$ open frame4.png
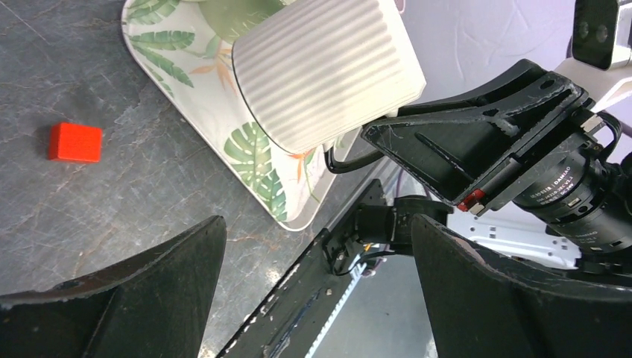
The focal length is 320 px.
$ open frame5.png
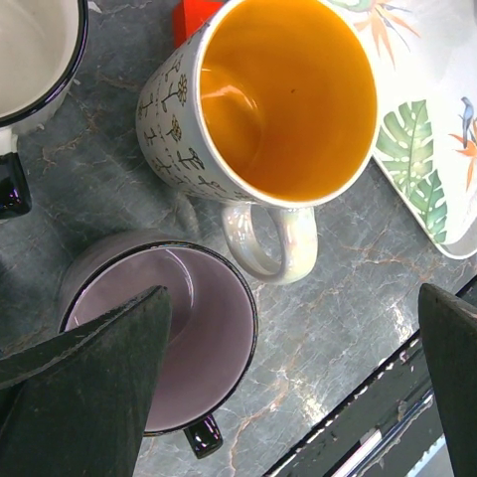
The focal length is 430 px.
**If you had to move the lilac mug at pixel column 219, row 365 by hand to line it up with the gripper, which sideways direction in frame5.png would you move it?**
Right.

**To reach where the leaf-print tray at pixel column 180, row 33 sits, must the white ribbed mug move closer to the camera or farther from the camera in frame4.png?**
Farther.

